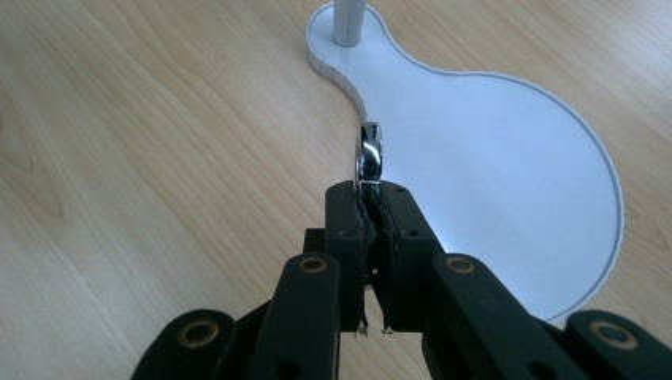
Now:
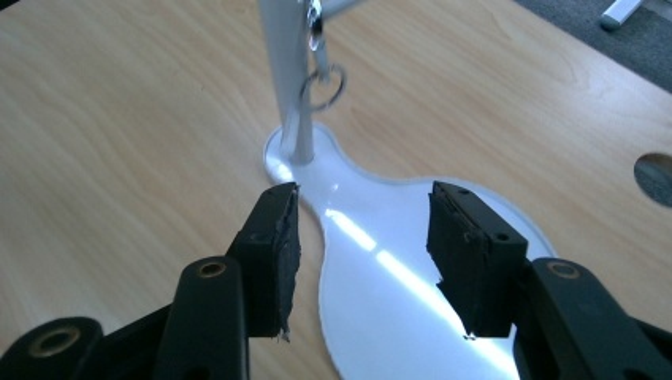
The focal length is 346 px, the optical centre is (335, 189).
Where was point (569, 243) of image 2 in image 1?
[624, 154]
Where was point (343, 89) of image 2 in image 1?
out of view
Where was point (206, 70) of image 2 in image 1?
out of view
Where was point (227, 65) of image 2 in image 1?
out of view
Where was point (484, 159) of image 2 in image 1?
[542, 61]
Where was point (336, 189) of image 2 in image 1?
[382, 77]
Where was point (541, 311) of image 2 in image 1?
on the gripper
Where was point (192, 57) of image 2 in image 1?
out of view
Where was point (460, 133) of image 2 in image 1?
[519, 32]
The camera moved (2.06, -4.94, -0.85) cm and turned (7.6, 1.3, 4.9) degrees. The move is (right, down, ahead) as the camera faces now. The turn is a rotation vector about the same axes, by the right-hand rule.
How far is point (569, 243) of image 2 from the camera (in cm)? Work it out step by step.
In image 1: (624, 154)
Lens distortion: small
With the camera's turn undone = (624, 154) rotated by (-7.6, -1.3, -4.9) degrees = (606, 177)
Disparity in y = 177 - 243 = -66 px
Pixels from centre = 177 - 189 = -12 px
Depth = (focal length * move down - pixels from centre * move ahead) / disparity = (346 * (-4.94) - (-12) * (-0.85)) / (-66) = (-1709.24 - 10.2) / (-66) = -1719.44 / (-66) = 26.1 cm
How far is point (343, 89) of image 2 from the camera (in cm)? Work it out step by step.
In image 1: out of view, so can't triangulate
Depth ≈ 29.9 cm
